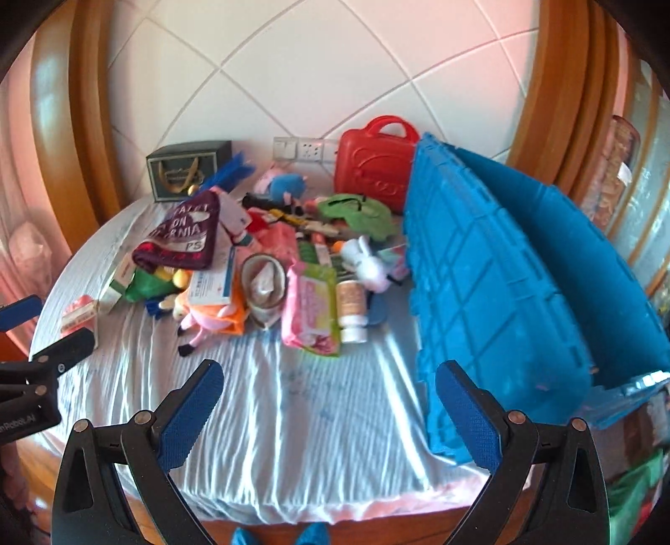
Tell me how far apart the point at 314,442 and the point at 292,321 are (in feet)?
0.596

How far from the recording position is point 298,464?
0.957 ft

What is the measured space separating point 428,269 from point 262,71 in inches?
28.99

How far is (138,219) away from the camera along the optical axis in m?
0.638

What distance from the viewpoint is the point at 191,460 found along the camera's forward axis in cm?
26.5

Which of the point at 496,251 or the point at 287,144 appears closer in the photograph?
the point at 496,251

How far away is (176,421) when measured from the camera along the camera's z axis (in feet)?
0.214

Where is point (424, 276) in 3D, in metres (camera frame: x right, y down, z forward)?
(0.140, -0.014, 0.362)

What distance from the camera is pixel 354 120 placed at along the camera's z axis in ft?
2.289

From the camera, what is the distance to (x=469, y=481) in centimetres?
27.7

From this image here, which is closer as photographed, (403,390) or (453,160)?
(453,160)

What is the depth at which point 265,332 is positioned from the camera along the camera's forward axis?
1.431ft

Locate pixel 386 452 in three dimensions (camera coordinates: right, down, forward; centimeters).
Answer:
(8.2, 24.1, 31.3)

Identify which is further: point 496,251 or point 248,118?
point 248,118

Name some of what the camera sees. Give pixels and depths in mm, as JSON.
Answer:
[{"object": "small bottle", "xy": [352, 304], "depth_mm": 424}, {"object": "white bunny plush", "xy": [366, 262], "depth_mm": 464}, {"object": "pink wipes pack", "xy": [312, 310], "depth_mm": 407}, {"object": "blue plastic crate", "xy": [502, 294], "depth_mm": 170}, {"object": "tape roll", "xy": [264, 279], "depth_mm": 408}, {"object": "pink pig plush", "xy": [201, 323], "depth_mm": 384}]

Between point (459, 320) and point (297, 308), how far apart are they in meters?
0.234

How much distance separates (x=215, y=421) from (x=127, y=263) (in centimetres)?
32.6

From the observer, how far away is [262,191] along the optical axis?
0.725 metres
